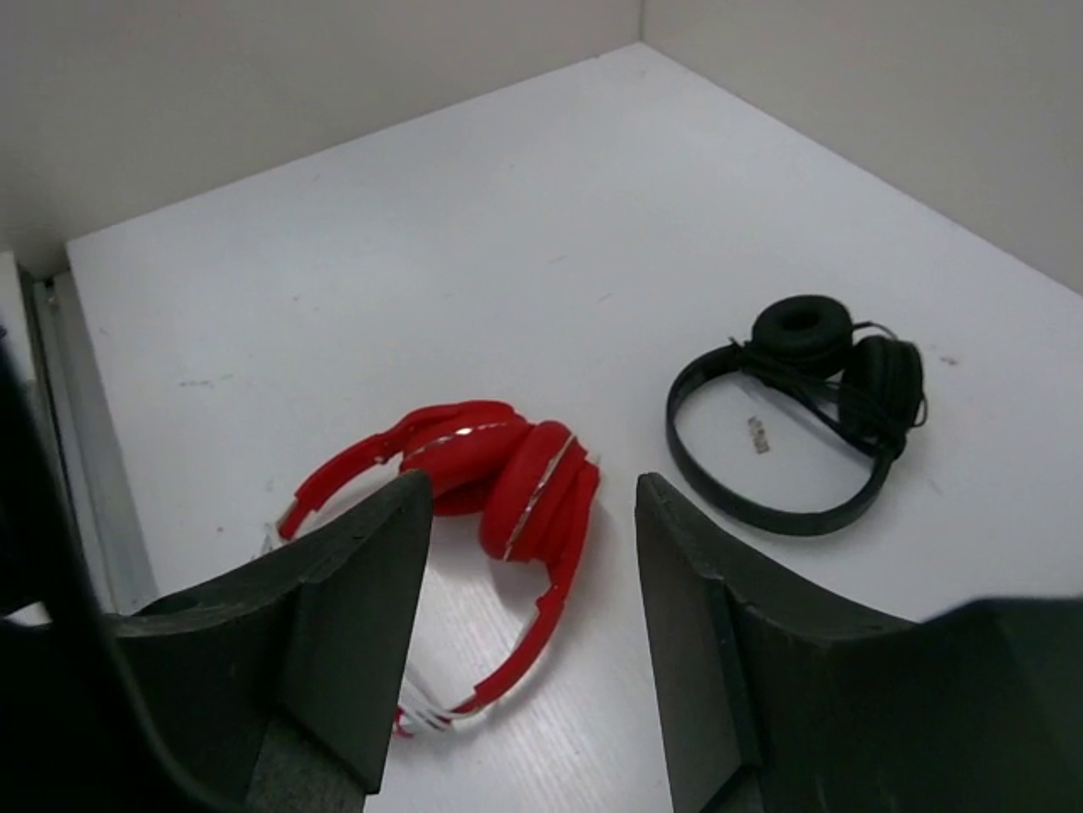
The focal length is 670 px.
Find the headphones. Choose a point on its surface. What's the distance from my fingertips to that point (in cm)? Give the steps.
Where the fingertips would meet: at (529, 487), depth ≈ 14.9 cm
Headphones: at (802, 346), depth ≈ 44.4 cm
Ahead = object depth − fingertip depth = 44.4 − 14.9 = 29.5 cm
Right of the fingertips ≈ 17.1 cm
Down from the fingertips ≈ -5.6 cm
Straight-line distance = √(ahead² + right² + down²) = √(29.5² + 17.1² + (-5.6)²) = 34.6 cm
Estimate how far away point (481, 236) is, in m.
0.612
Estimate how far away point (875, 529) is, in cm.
41.2
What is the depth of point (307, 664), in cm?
7.8
